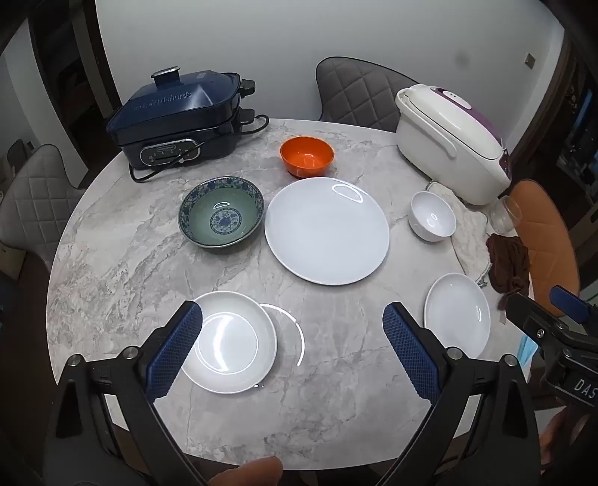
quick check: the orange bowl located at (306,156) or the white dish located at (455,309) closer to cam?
the white dish

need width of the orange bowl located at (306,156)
4.4 inches

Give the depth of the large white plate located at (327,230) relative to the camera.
16.3 inches

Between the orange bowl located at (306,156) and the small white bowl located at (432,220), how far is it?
12.4 inches

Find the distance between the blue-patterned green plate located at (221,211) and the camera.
16.4 inches

